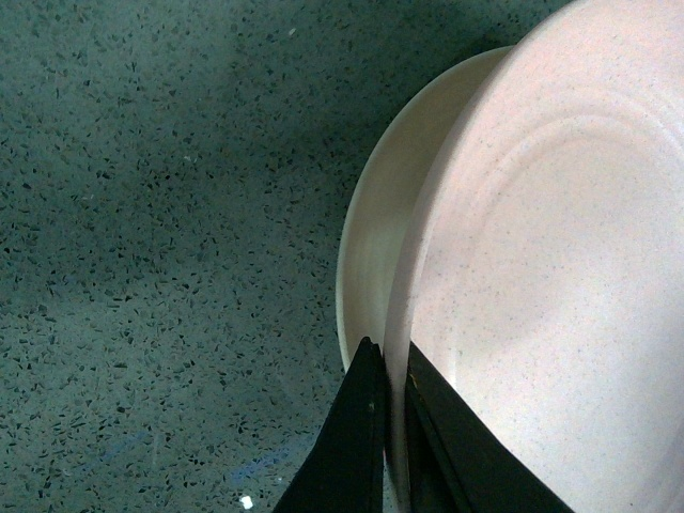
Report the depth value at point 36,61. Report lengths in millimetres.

approximately 146 millimetres

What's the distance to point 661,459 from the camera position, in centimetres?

approximately 16.8 centimetres

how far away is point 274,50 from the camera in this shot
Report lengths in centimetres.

approximately 17.3 centimetres

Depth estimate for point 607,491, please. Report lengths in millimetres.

approximately 155 millimetres

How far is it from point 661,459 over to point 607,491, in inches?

approximately 1.3 inches

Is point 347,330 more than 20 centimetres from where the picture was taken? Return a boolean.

false

